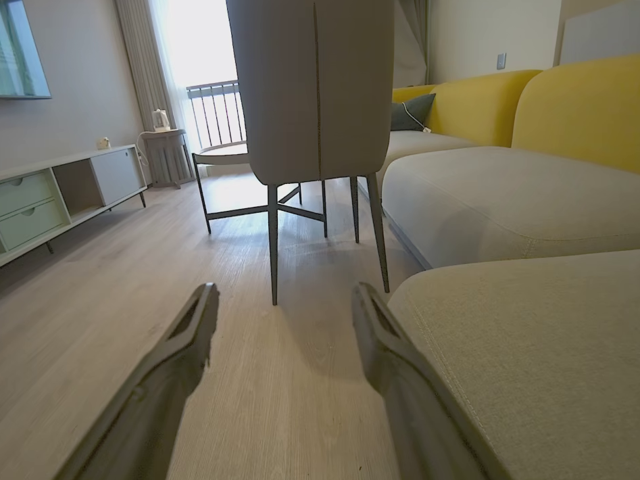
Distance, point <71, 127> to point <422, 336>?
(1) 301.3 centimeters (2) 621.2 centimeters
1
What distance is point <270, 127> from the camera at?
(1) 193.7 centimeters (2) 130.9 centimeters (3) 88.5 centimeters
3
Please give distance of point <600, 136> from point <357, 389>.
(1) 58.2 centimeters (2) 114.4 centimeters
2
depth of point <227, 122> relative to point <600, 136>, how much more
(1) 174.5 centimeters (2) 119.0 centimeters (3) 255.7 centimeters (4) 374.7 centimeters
3
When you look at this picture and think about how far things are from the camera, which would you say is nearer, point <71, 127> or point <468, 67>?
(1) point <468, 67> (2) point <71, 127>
2
